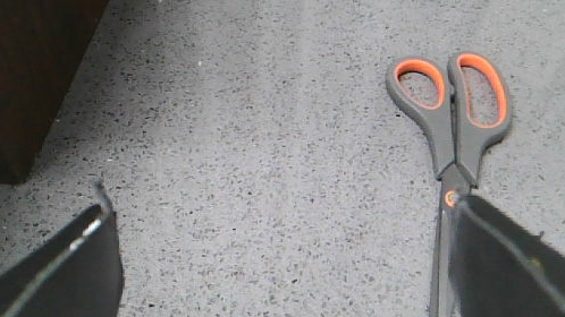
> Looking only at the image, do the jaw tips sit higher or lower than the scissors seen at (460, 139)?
lower
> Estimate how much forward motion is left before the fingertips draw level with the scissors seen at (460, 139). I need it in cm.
19.8cm
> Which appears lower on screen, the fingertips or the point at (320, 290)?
the point at (320, 290)
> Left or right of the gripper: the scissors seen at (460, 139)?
right
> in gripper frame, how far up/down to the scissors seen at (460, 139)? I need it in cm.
7.4cm down
